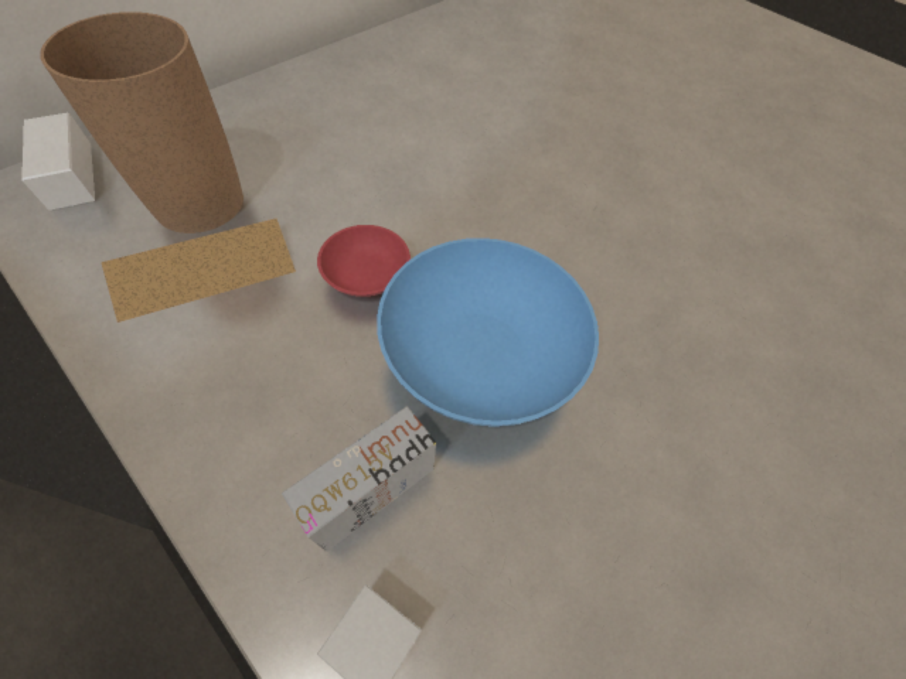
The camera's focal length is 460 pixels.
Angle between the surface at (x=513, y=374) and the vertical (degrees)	87
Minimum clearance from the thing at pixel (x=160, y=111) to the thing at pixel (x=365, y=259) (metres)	0.107
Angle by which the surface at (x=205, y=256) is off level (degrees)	17
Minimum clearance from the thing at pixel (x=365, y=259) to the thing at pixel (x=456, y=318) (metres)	0.014
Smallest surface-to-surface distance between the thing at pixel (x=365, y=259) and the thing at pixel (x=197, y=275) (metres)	0.031
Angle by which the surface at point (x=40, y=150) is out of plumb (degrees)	90
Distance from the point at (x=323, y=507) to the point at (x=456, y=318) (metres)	0.197
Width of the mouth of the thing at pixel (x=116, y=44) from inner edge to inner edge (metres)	0.093
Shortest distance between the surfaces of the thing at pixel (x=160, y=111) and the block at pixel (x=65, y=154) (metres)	0.052
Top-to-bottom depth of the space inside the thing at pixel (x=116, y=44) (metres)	0.143
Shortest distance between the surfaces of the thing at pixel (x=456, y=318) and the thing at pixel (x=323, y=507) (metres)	0.013
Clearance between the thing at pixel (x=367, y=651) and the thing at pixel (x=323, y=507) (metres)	0.036
